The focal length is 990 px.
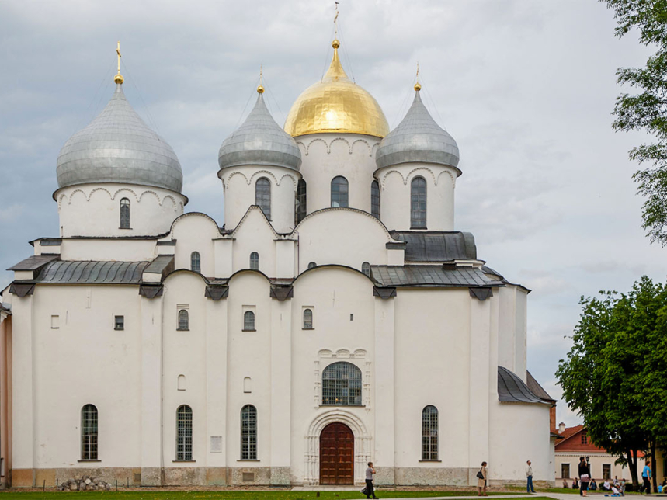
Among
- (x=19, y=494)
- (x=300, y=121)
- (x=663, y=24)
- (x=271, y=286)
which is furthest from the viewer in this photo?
(x=300, y=121)

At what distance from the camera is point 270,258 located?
3989 centimetres

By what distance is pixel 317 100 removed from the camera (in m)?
46.0

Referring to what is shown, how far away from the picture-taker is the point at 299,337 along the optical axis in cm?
3770

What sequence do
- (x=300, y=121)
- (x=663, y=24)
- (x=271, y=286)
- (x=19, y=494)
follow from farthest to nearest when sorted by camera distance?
(x=300, y=121)
(x=271, y=286)
(x=19, y=494)
(x=663, y=24)

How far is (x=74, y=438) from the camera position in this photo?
36.9m

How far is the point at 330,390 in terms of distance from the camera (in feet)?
123

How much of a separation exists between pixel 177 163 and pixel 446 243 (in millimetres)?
12167

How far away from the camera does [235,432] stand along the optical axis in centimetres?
3708

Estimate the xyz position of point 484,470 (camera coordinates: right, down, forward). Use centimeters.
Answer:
(491, 718, 3232)

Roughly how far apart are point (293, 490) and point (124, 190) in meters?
14.7

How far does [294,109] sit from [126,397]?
16540mm

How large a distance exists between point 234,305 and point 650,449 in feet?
72.1

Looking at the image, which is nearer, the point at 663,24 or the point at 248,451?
the point at 663,24

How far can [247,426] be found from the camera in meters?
37.2

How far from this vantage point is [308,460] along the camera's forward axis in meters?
37.1

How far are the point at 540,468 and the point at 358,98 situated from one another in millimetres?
18909

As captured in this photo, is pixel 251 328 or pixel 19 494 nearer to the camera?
pixel 19 494

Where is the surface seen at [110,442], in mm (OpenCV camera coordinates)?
(-8300, 7186, 36987)

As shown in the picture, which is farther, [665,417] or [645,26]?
[665,417]

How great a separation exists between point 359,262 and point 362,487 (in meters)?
9.04

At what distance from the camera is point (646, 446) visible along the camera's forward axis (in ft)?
146

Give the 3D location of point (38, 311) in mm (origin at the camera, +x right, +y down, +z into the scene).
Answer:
(-11185, 2340, 37660)
